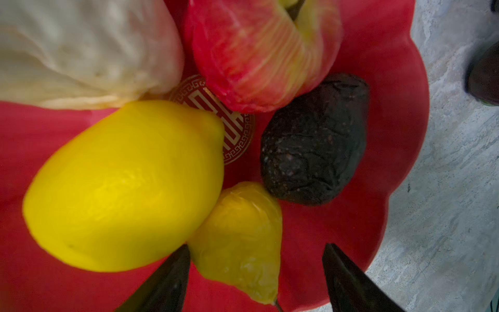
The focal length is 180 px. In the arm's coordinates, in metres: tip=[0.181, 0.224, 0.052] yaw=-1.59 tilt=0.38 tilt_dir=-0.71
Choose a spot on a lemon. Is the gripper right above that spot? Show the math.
Lemon: pixel (123, 193)
Going straight down, the gripper lands at: (254, 253)
Offset right in the image ≈ -0.051 m
Offset up in the image ≈ 0.043 m
Image right, in the arm's axes = (cos(yaw), sin(yaw)) = (cos(-1.59), sin(-1.59)) = (-0.019, -1.000)
Image up, in the arm's axes = (-sin(yaw), cos(yaw)) = (1.000, -0.019)
Move = offset right × image right + offset up × image up = -0.051 × (-0.019, -1.000) + 0.043 × (1.000, -0.019) = (0.044, 0.050) m
New position = tip + move = (0.181, 0.224) + (0.044, 0.050) = (0.225, 0.274) m
Length of the move = √(0.044² + 0.050²) = 0.067 m
Lined up (within 0.02 m)? 0.067 ≥ 0.02, so no
